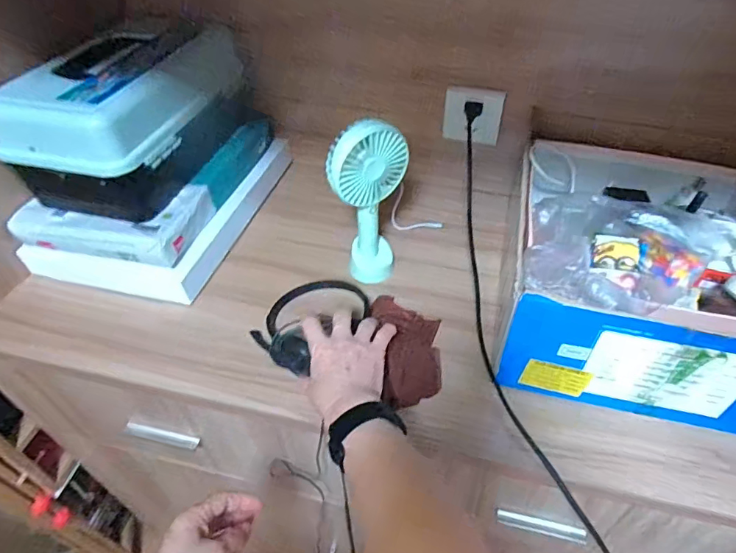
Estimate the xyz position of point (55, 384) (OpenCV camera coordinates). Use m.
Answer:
(-0.484, 0.169, 0.779)

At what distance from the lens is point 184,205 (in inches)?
24.56

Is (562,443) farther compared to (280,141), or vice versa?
(280,141)

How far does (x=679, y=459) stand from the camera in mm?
481

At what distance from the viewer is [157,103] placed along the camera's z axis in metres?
0.605

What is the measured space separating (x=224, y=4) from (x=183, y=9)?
5.7cm

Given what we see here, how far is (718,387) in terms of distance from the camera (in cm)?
44.0

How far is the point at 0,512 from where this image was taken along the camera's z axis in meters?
0.985

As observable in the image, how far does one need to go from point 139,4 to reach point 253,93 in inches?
7.21

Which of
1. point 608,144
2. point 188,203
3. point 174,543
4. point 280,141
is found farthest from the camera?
point 280,141

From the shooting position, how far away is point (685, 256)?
47.8cm

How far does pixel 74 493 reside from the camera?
3.560 feet

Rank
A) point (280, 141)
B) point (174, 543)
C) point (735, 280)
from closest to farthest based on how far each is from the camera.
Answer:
point (174, 543) < point (735, 280) < point (280, 141)

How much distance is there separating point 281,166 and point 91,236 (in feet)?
1.029

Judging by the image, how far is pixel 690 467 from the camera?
1.565ft

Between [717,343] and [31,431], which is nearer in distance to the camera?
[717,343]

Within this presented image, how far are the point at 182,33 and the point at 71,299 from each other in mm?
406

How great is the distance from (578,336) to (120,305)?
2.190 ft

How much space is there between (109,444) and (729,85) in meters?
1.136

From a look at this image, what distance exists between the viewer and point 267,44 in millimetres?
739

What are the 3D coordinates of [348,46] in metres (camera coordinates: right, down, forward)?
(-0.028, -0.373, 0.781)

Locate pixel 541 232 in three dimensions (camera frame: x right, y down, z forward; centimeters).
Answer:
(19.8, -5.0, 52.6)

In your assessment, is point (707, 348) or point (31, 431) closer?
point (707, 348)
